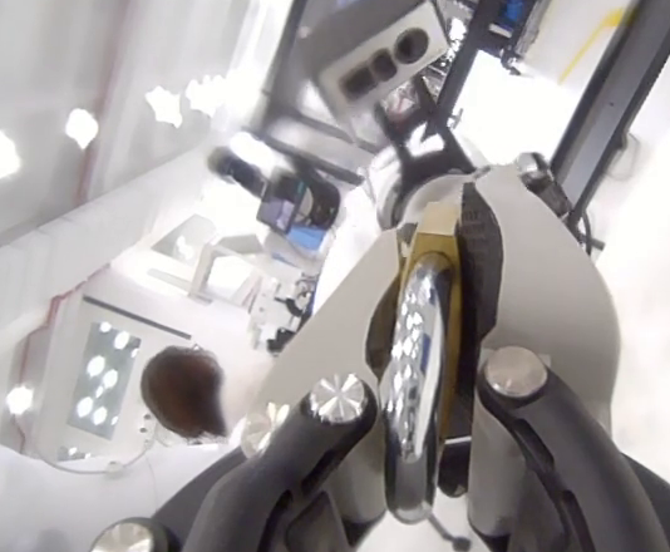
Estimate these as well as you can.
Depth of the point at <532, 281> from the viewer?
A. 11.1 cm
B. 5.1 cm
A

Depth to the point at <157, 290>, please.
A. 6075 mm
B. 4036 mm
A

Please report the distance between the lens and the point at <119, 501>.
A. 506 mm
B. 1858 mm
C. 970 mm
A

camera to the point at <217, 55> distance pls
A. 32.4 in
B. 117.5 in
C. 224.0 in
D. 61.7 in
C

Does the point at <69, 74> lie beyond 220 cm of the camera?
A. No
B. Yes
B

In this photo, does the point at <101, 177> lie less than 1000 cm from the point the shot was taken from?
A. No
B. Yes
B

